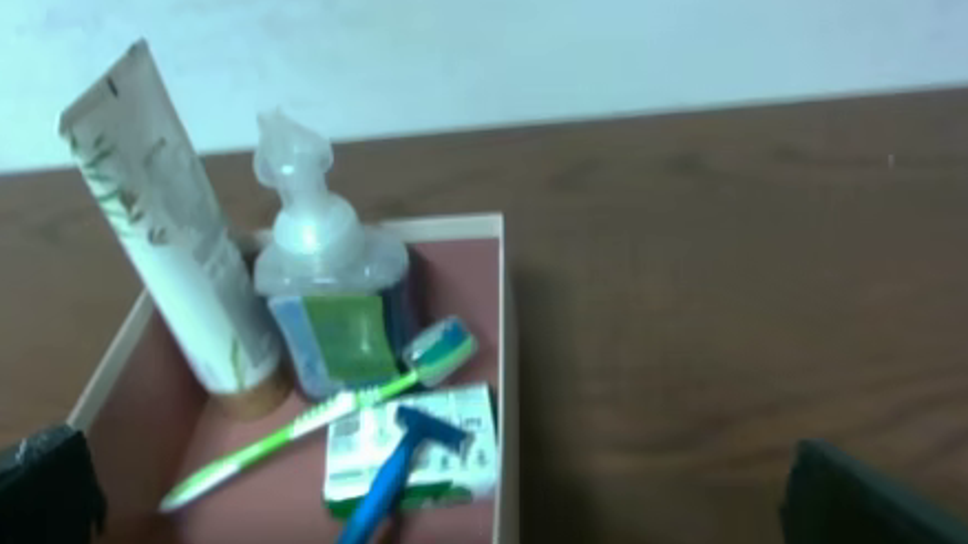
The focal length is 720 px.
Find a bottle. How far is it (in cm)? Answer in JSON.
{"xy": [334, 264], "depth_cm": 33.5}
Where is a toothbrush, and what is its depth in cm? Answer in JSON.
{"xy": [438, 354], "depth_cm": 36.3}
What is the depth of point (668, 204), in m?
0.504
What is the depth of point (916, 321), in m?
0.391
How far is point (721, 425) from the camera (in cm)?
36.0
